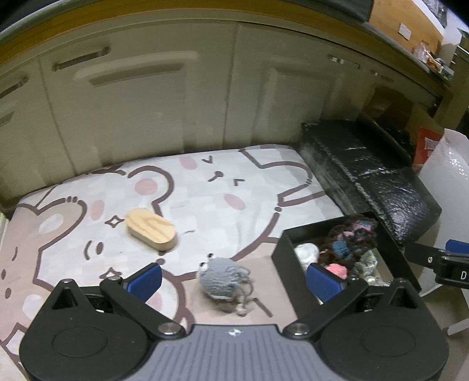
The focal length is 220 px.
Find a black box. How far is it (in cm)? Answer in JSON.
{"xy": [286, 249], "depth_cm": 28.0}
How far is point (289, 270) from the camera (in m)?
0.281
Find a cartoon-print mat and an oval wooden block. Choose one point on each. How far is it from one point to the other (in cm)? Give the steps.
Cartoon-print mat: pixel (205, 193), depth ~ 40.3 cm
Oval wooden block: pixel (151, 229), depth ~ 31.4 cm
Difference across the image ~ 9.4 cm
Depth difference = 40.3 - 31.4 = 8.9 cm
Distance = sqrt(difference across the image**2 + depth difference**2) = sqrt(9.4**2 + 8.9**2) = 12.9 cm
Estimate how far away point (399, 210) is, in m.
0.333
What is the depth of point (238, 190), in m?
0.417
